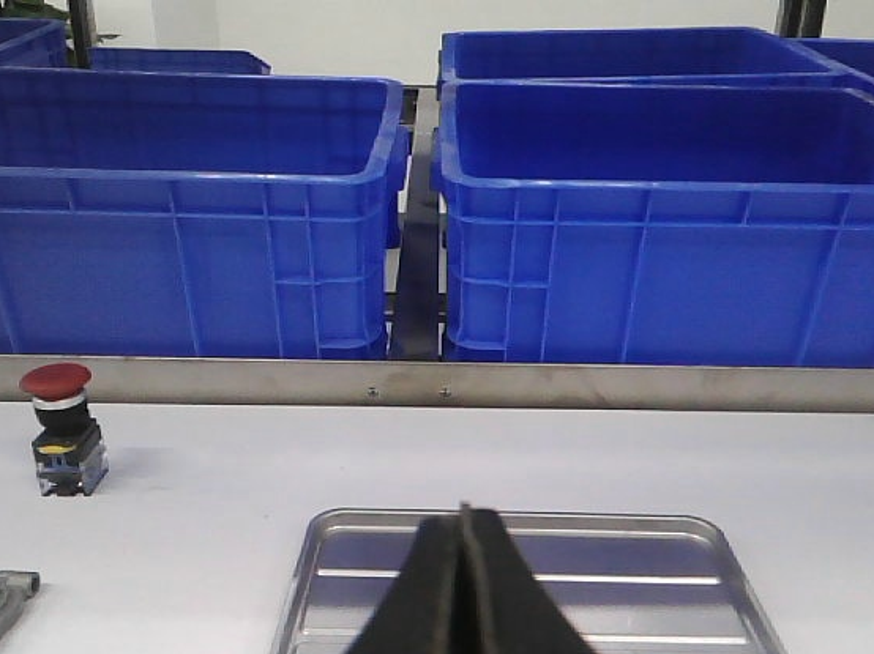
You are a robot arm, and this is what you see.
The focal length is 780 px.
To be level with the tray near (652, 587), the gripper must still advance 24 centimeters.
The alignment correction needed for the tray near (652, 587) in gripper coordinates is 10 centimeters to the right and 18 centimeters down.
